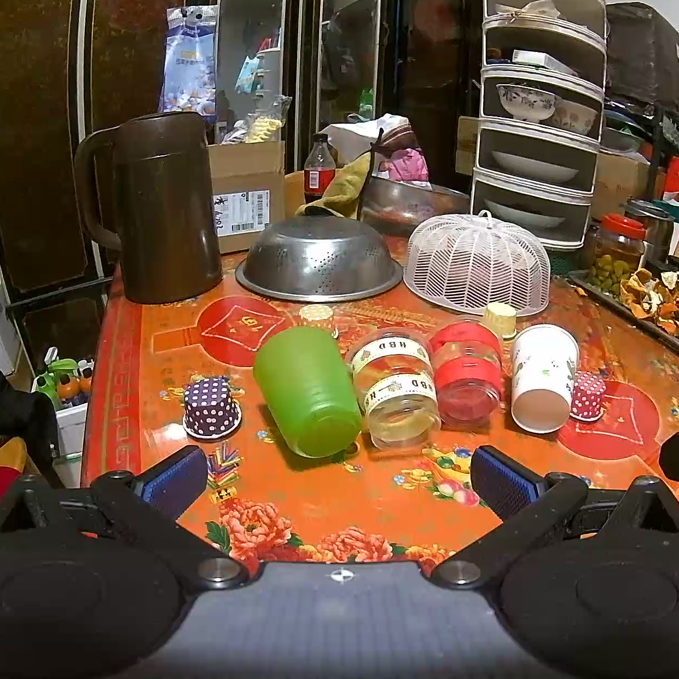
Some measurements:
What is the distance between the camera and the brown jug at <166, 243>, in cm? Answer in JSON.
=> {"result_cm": 48.9}
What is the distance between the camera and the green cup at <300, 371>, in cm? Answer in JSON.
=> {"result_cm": 28.3}
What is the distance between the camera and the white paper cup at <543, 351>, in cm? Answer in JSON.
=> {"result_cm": 31.6}
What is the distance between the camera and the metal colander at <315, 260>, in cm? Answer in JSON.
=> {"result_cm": 53.0}
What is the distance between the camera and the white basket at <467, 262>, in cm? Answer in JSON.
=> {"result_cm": 48.3}
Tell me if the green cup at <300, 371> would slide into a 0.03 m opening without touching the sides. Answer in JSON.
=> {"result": false}
